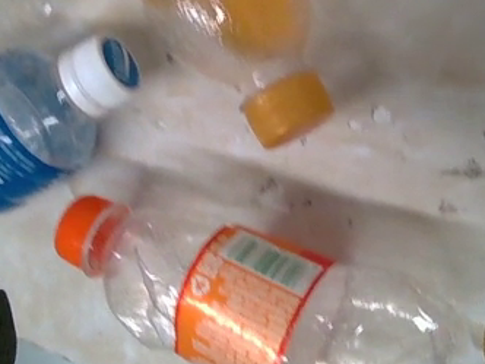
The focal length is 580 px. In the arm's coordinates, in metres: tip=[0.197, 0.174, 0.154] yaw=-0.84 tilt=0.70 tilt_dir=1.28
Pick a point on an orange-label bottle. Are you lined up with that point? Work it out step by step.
Orange-label bottle: at (260, 307)
Going straight down, the gripper lands at: (394, 235)
Gap right in the image ≈ -0.034 m
Gap up in the image ≈ -0.018 m
Image right, in the arm's axes = (cos(yaw), sin(yaw)) = (cos(-0.84), sin(-0.84)) = (0.667, -0.745)
Image up, in the arm's axes = (-sin(yaw), cos(yaw)) = (0.745, 0.667)
Move = gap right × image right + gap up × image up = -0.034 × (0.667, -0.745) + (-0.018) × (0.745, 0.667) = (-0.036, 0.013) m
Goal = tip + move = (0.197, 0.174) + (-0.036, 0.013) = (0.161, 0.187) m
Distance to move = √((-0.036)² + 0.013²) = 0.038 m
Lined up (within 0.02 m)? 0.038 ≥ 0.02, so no
